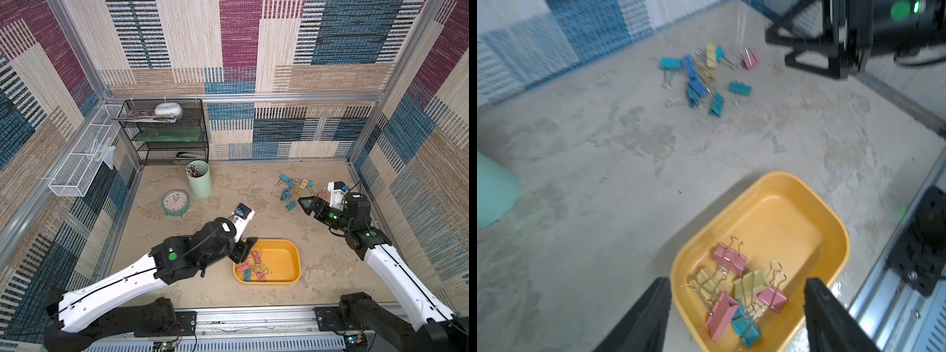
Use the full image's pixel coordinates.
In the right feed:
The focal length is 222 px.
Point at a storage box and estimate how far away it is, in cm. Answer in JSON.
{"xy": [779, 217], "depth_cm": 38.2}
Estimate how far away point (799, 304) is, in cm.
30.3
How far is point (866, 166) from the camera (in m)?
0.45
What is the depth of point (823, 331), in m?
0.08
